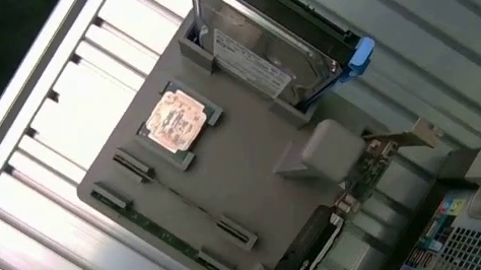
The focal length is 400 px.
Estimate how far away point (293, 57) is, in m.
0.233
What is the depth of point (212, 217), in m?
0.356
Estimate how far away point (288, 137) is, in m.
0.362
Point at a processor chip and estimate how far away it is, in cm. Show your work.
Position in the image: (177, 120)
Endpoints: (160, 145), (191, 98)
Size in pixels = √((191 - 160)² + (145 - 98)²) = 56 px
Real size ≈ 4.9 cm
Distance from the camera = focal length · real size / size in pixels = 400 · 4.9 / 56 = 35.0 cm
